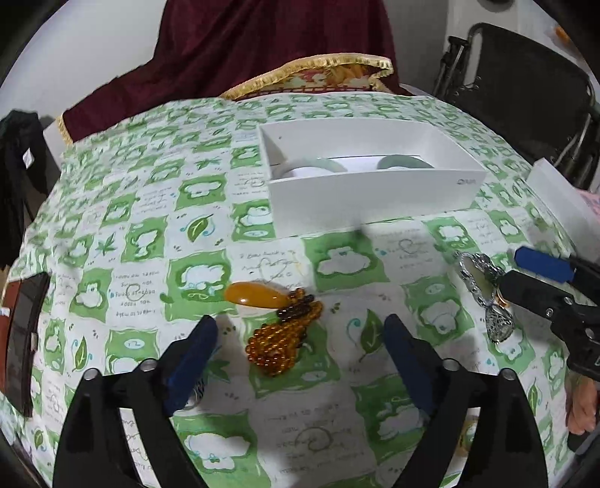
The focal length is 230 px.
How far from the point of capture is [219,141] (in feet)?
0.80

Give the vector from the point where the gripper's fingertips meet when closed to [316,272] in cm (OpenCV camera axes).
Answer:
(1.0, -2.5, 0.5)

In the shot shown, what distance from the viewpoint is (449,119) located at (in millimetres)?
340

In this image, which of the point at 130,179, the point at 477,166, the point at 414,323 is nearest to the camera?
the point at 414,323

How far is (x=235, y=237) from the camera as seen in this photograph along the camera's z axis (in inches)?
5.95

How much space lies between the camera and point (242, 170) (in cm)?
20.1

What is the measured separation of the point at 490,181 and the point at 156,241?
14.29 inches

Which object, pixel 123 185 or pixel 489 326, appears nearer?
pixel 489 326

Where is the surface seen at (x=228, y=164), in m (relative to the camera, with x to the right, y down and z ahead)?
(-0.071, -0.090, 0.207)

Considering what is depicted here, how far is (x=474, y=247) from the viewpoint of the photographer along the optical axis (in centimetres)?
14.8

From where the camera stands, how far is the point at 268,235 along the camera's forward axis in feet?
0.50

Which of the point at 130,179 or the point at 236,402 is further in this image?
the point at 130,179

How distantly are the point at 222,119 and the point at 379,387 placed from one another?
1.243 ft

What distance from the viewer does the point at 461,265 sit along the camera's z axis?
0.437 feet

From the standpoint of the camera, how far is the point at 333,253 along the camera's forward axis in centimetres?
14.4

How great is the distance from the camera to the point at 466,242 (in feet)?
0.50

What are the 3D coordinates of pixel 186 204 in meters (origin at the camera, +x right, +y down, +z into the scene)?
(-0.096, -0.043, 0.172)

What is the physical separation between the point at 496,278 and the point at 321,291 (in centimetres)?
12.6

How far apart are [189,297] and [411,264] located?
14.1 centimetres

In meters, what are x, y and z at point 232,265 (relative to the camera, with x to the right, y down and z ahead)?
(-0.042, 0.006, 0.138)

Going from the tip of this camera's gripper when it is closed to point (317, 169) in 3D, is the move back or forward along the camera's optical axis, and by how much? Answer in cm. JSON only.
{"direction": "forward", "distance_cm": 7.2}

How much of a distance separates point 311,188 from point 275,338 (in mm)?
82

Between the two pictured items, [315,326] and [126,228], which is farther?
[126,228]

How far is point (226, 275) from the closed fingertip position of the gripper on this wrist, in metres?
0.05

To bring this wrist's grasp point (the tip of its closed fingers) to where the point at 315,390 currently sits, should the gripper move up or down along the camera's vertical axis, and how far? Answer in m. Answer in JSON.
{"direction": "down", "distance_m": 0.030}

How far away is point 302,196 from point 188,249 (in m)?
0.08

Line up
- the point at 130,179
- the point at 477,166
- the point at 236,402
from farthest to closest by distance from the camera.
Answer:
the point at 130,179, the point at 477,166, the point at 236,402
